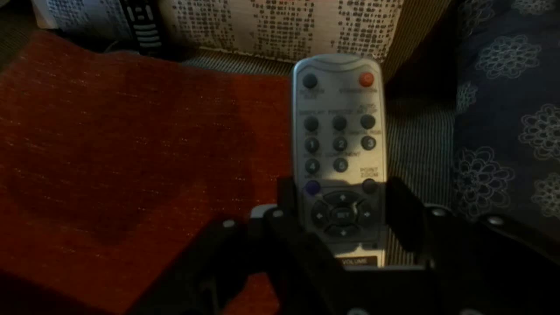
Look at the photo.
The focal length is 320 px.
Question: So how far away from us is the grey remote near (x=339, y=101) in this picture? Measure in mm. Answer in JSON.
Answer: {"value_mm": 155}

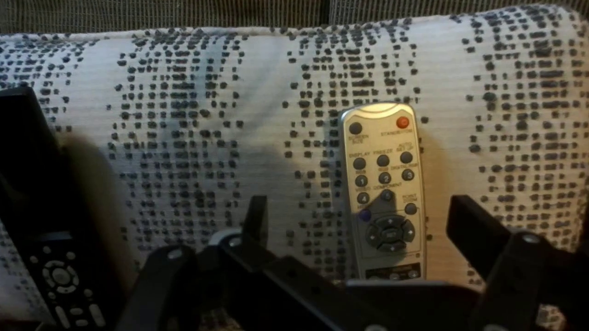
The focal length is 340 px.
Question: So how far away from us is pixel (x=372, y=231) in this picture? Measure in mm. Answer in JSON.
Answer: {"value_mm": 201}

